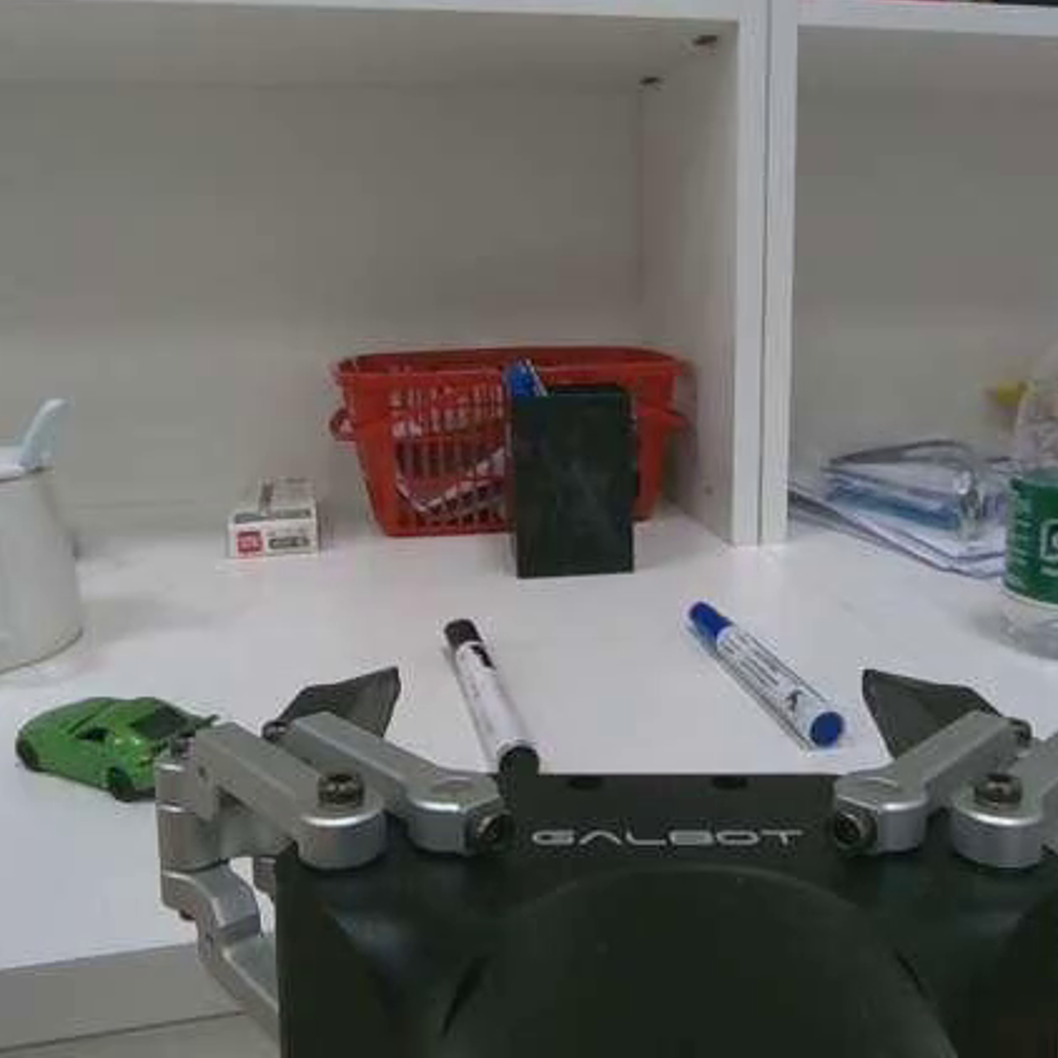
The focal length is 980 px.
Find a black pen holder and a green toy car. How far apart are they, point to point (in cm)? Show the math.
Black pen holder: at (572, 480), depth ≈ 56.7 cm
Green toy car: at (99, 743), depth ≈ 34.0 cm
Gap in the image plane ≈ 18.6 cm
Depth gap = 56.7 − 34.0 = 22.7 cm
Distance = √(gap in the image plane² + depth gap²) = √(18.6² + 22.7²) = 29.3 cm
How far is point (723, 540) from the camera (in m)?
0.65
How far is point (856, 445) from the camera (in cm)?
88.9
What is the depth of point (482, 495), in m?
0.67
